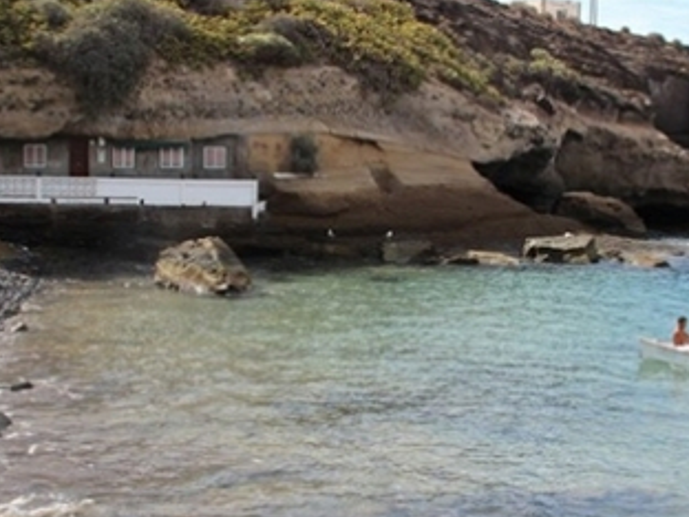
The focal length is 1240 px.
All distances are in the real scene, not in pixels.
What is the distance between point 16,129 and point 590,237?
1886cm

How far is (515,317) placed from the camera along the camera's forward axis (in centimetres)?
2933

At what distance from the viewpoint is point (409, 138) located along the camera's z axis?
43.1 metres

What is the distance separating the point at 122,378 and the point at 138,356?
1.84m

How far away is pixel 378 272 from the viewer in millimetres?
36104

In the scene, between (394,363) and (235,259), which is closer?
(394,363)

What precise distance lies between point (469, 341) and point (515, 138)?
68.1 feet

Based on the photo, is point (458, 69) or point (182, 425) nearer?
point (182, 425)

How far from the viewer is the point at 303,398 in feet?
66.8

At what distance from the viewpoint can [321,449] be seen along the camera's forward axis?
17.4m

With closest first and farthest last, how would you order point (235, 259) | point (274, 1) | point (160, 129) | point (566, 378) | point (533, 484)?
point (533, 484) → point (566, 378) → point (235, 259) → point (160, 129) → point (274, 1)

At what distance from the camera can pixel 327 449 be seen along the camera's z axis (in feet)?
57.0

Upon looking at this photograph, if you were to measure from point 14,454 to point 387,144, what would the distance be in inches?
1077

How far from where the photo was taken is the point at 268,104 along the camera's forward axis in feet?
136

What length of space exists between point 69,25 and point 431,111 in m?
13.0

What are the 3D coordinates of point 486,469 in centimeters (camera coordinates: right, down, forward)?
(193, 286, 1683)

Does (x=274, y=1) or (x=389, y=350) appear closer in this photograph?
(x=389, y=350)

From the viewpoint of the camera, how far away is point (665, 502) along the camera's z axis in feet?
51.4

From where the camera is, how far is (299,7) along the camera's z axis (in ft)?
155

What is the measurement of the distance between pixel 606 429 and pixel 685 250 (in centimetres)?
2600

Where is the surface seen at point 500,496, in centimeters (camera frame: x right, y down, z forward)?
(197, 300, 1569)

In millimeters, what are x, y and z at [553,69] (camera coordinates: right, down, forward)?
(9294, -8416, 54887)

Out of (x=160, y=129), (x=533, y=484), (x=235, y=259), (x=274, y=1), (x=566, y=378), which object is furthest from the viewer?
(x=274, y=1)
